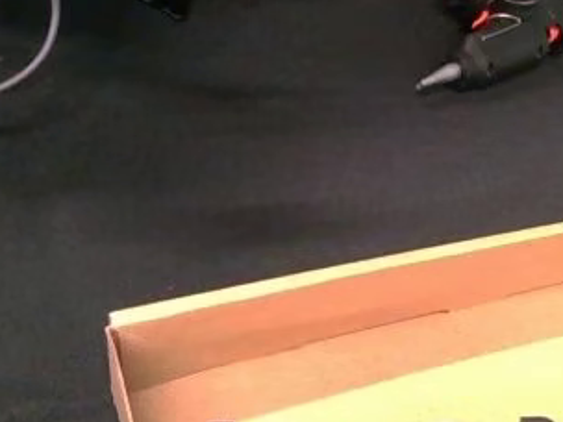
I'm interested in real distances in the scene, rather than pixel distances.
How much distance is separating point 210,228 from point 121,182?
0.043 metres

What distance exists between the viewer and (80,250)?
0.286m

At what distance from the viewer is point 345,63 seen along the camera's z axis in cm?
39.4

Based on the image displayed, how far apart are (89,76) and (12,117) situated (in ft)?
0.143

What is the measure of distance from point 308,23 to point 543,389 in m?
0.237

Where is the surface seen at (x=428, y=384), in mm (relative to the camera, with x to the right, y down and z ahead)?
(55, 65, 272)

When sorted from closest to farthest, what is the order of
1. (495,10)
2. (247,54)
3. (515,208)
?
1. (515,208)
2. (247,54)
3. (495,10)

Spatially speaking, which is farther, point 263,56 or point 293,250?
point 263,56

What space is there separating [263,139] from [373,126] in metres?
0.059

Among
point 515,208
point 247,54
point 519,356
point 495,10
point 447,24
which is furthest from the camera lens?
point 447,24

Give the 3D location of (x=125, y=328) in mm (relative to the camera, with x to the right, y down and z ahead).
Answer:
(-47, 35, 224)

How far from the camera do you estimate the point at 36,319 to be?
0.264 m

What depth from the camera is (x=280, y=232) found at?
310 millimetres

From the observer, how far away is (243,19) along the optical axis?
40.3cm

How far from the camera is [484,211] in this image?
34.0cm

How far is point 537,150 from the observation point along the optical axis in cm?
37.5

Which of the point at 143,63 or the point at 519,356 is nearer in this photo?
the point at 519,356

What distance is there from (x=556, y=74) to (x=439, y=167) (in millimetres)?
125

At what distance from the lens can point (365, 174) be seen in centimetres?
34.2

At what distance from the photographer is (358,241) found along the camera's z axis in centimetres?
31.5

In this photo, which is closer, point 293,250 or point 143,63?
point 293,250

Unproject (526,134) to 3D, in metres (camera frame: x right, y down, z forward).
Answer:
(0.132, -0.041, 0.383)

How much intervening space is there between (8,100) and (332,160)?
0.149 m
